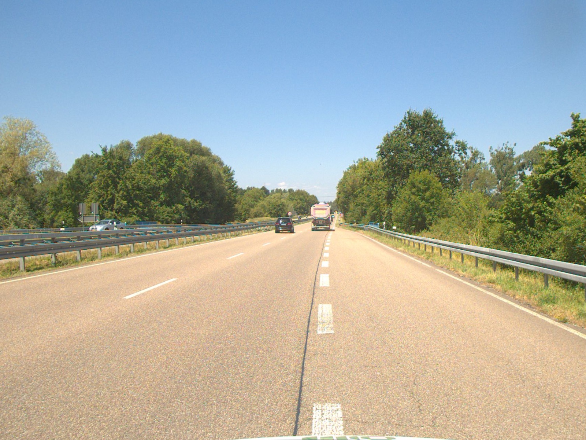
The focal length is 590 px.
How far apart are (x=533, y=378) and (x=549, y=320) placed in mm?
3855

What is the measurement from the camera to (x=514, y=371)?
6101 millimetres

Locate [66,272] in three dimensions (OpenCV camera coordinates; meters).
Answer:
(-6.34, 1.41, 16.84)

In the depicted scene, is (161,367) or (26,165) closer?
(161,367)

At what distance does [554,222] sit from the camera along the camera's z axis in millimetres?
16823

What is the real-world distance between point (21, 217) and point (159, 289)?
1929 inches

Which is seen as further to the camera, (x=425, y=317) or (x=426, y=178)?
(x=426, y=178)

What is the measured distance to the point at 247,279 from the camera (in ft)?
49.6

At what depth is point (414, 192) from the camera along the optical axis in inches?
2010

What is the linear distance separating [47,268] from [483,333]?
14.1m

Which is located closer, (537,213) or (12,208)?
(537,213)

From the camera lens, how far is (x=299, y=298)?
38.3ft

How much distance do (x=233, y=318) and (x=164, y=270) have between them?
8.89 m

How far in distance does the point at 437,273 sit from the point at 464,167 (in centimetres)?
4299

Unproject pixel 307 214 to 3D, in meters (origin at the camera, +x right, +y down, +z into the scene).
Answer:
(1.95, -0.69, 78.38)

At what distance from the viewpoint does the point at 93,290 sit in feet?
41.8

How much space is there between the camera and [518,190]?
18779mm

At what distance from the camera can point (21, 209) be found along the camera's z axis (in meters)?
56.9

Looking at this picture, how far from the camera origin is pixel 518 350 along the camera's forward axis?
707 cm

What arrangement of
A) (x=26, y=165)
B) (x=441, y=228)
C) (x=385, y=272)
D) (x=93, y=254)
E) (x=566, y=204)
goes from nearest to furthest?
(x=566, y=204) → (x=385, y=272) → (x=93, y=254) → (x=441, y=228) → (x=26, y=165)

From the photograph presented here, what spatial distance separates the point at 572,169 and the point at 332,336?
10.5 m

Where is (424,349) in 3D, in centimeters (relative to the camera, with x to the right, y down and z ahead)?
(160, 150, 714)

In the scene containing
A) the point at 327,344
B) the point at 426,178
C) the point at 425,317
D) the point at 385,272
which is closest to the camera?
the point at 327,344
